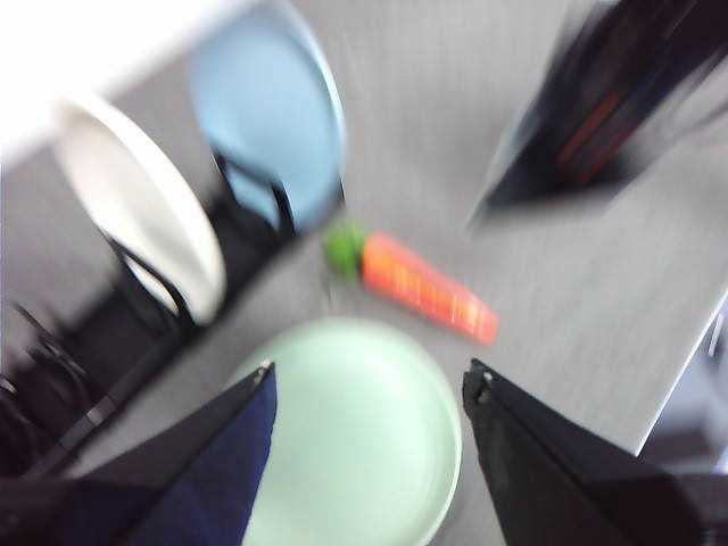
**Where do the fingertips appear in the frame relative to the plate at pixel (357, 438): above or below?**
The fingertips appear above the plate at pixel (357, 438) in the frame.

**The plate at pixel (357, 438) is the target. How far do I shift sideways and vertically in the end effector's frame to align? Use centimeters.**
In the end effector's frame, pointing the fingers straight at the plate at pixel (357, 438) calls for a shift of 1.2 cm left and 20.9 cm down.

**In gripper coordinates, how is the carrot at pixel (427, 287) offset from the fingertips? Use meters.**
Move 0.052 m right, 0.110 m down and 0.336 m forward.

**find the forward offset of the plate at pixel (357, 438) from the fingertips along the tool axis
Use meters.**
Roughly 0.242 m ahead of the tips.

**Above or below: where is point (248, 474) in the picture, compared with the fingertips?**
Point (248, 474) appears below the fingertips in the picture.

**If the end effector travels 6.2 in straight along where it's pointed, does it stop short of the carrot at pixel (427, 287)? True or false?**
true

